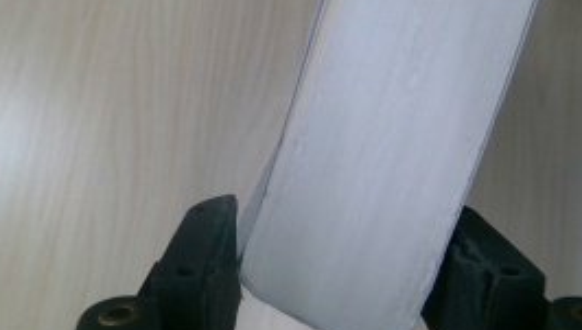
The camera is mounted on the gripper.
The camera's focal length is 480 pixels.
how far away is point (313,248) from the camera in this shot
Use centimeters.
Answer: 9.1cm
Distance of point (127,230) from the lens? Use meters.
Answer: 0.344m
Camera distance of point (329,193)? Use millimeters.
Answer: 90mm
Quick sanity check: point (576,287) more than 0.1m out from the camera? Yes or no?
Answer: yes
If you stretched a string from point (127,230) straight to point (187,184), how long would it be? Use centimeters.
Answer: 5.6cm
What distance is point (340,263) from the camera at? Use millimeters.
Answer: 90mm
